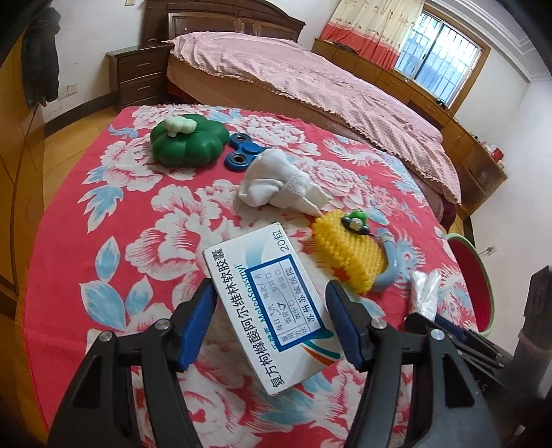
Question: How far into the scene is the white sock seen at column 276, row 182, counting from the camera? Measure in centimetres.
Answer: The camera is 17.8 cm from the white sock seen at column 276, row 182.

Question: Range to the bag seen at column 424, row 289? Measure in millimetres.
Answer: Maybe 165 mm.

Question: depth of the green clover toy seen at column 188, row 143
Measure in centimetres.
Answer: It's about 19.4 cm away.

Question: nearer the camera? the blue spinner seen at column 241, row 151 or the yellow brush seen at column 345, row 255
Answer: The closer one is the yellow brush.

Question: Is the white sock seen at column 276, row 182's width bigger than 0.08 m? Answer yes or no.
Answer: No

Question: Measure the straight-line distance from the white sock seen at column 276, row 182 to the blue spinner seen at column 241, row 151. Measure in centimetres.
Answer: Around 8.8 cm, point to point.

